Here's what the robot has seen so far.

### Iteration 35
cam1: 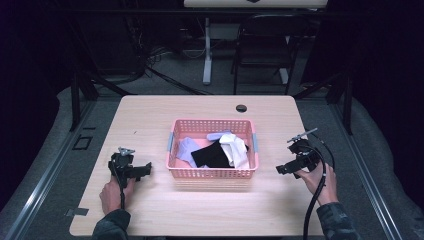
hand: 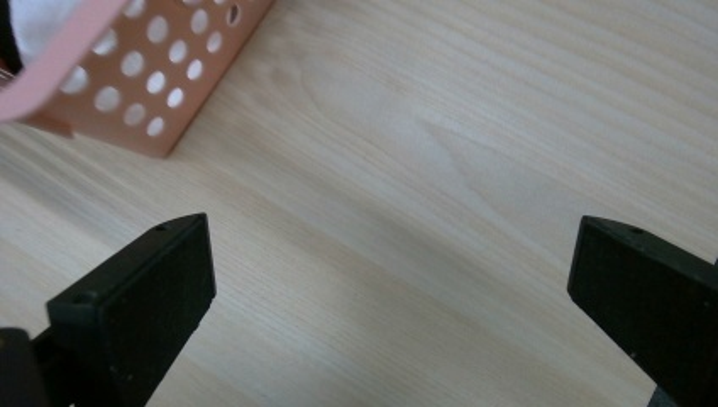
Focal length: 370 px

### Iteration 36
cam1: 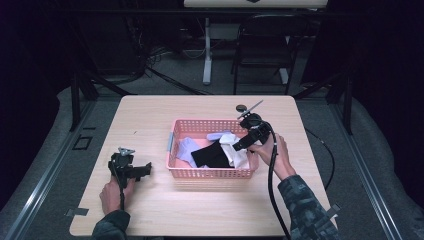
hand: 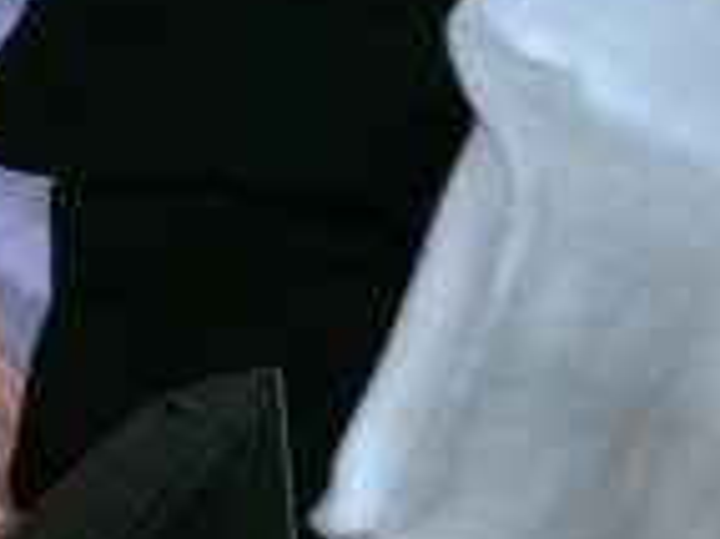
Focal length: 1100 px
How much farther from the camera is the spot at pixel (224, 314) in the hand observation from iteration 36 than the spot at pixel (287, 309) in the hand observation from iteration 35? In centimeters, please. 2.8
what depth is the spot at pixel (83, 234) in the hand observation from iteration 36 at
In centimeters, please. 21.0
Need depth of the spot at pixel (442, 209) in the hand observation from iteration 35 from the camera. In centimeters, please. 17.1
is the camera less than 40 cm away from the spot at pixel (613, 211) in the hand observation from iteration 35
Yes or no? Yes.
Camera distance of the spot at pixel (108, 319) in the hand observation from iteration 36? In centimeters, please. 19.9
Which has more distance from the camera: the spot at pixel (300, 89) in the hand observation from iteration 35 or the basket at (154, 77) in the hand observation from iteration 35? spot at pixel (300, 89) in the hand observation from iteration 35
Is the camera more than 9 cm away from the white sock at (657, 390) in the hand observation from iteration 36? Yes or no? Yes.
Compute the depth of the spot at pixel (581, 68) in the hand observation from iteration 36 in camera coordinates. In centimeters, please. 16.5
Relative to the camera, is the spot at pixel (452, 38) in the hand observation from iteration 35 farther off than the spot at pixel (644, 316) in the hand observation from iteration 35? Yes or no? Yes.
